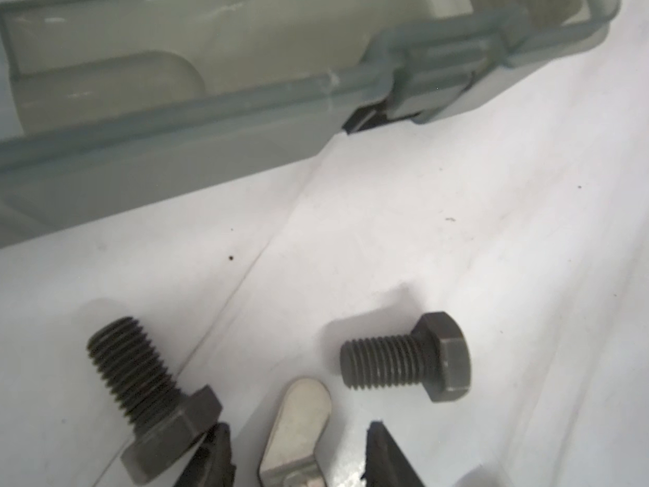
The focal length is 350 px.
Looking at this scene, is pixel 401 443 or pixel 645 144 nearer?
pixel 401 443

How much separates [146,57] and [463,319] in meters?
0.128

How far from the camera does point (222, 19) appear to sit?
0.360ft

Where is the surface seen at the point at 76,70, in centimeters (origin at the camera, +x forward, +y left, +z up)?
(9.3, 6.9, 4.5)

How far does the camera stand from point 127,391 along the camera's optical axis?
0.081m

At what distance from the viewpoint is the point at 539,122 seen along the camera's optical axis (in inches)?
5.78

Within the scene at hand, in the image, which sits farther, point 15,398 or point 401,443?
point 401,443

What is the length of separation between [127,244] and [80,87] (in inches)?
1.68

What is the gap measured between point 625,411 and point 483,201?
9.3 centimetres

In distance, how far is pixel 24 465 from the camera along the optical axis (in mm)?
82

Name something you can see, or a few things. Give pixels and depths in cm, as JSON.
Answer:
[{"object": "silver wing nut", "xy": [299, 461], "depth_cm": 9.3}]

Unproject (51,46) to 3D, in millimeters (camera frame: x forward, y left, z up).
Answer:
(91, 75, 51)

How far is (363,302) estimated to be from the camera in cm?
11.4

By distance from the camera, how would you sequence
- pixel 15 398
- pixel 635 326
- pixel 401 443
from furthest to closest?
pixel 635 326, pixel 401 443, pixel 15 398

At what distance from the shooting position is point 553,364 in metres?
0.134

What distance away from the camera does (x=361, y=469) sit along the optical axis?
0.357 feet

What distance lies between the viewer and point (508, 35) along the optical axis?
0.275ft

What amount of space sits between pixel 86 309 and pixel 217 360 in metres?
0.037
